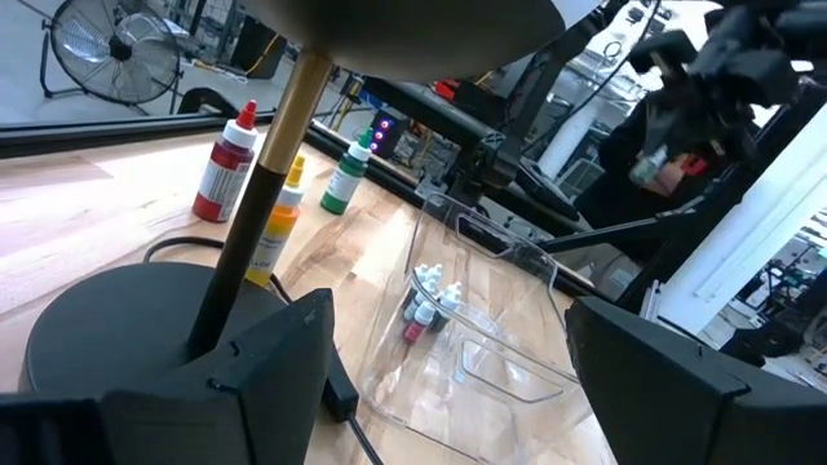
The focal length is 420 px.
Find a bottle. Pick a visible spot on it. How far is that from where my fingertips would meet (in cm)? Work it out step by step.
Where the fingertips would meet: pixel (455, 310), depth ~ 11.0 cm
Bottle: pixel (230, 156), depth ~ 39.2 cm
Forward = object depth - fingertip depth = 39.2 - 11.0 = 28.2 cm
Right of the fingertips ~ -18.5 cm
Down from the fingertips ~ -9.5 cm
Straight-line distance = sqrt(forward**2 + right**2 + down**2) = sqrt(28.2**2 + (-18.5)**2 + (-9.5)**2) = 35.0 cm
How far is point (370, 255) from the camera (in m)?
0.524
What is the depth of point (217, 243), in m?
0.387
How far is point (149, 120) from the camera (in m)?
0.510
